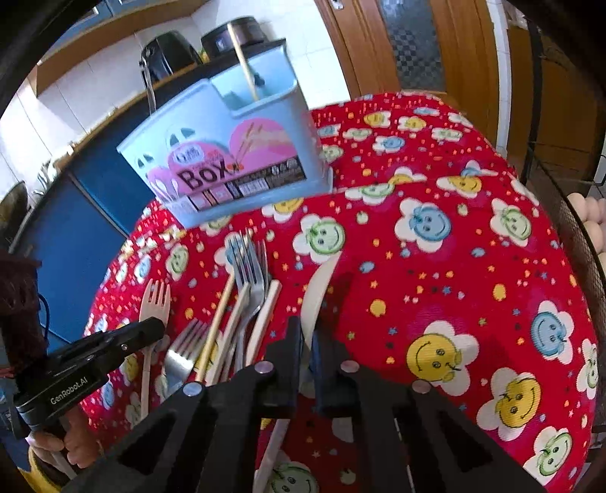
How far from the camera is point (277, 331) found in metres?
0.140

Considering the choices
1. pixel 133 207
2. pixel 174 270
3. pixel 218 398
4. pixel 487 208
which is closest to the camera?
pixel 218 398

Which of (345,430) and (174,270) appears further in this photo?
(174,270)

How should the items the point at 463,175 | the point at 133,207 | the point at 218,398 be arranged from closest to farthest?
the point at 218,398
the point at 463,175
the point at 133,207

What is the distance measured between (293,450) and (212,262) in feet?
0.523

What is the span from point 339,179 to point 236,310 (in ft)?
0.509

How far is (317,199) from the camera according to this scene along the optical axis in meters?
0.181

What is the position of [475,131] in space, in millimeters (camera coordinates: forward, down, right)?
(189, -161, 208)

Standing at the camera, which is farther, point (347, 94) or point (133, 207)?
point (347, 94)

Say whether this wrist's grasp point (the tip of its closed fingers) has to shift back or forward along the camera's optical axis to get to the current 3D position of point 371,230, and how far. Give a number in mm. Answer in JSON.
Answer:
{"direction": "forward", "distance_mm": 22}

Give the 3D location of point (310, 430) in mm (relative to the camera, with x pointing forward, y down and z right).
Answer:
(97, 85, 4)

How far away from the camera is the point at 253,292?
161 mm

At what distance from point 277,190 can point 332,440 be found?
190 mm

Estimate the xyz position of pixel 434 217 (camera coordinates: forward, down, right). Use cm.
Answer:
(13.6, -3.1, 8.7)

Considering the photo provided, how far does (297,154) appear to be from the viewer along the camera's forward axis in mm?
170

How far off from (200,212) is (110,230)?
507mm

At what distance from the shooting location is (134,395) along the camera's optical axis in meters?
0.143

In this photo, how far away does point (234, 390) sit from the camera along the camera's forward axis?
6.5 cm

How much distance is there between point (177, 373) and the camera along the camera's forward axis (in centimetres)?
13.7

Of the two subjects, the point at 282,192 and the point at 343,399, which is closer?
the point at 343,399

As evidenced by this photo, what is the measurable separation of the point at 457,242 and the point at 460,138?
0.160 metres

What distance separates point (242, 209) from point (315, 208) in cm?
7.9

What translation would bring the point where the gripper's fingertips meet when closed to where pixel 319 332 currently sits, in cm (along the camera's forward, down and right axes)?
(-2.6, -0.5, 0.6)

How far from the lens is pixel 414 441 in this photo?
0.050 meters

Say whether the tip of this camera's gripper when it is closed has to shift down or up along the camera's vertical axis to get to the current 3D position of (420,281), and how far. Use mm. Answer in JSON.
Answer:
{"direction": "up", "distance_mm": 26}

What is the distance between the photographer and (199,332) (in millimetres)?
158

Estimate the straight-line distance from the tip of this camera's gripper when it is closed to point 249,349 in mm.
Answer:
38
